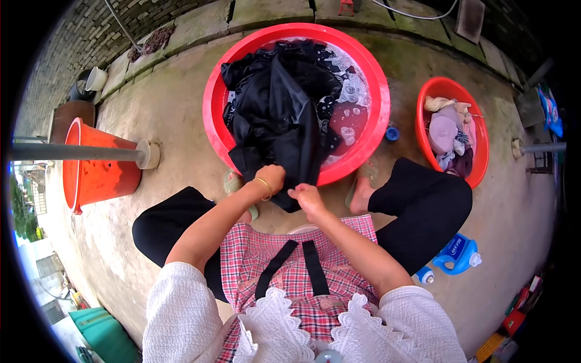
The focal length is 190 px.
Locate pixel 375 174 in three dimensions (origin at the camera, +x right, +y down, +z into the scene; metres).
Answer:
(0.333, -0.022, 0.728)

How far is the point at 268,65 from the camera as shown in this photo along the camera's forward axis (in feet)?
2.064

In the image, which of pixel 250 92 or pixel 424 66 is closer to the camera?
pixel 250 92

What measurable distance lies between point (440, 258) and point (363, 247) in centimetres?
76.3

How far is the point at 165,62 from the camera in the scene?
85.5 cm

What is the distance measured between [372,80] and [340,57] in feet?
0.583

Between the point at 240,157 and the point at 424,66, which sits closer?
the point at 240,157

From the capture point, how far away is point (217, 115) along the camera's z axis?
65.5 cm

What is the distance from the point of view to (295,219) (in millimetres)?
793

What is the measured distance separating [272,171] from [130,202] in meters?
1.120

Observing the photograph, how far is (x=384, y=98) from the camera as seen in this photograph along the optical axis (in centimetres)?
58.0

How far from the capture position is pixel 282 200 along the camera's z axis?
1.687 ft

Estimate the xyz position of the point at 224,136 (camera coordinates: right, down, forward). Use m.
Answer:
(-0.271, -0.167, 0.665)

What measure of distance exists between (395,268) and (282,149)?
45.0cm

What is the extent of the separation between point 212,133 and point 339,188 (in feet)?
1.833

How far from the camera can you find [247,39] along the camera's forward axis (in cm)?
63.7

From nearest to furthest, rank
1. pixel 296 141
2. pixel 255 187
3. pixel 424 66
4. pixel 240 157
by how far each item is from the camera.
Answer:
pixel 255 187
pixel 240 157
pixel 296 141
pixel 424 66

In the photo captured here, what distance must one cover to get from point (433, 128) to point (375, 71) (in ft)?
1.171

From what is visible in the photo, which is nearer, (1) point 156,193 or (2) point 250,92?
(2) point 250,92

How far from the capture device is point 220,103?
26.56 inches

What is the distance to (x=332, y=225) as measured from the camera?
390 mm

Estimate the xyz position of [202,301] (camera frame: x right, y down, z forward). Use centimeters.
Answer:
(-12.5, 16.4, 19.0)

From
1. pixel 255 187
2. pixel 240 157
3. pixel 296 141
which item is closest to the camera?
pixel 255 187
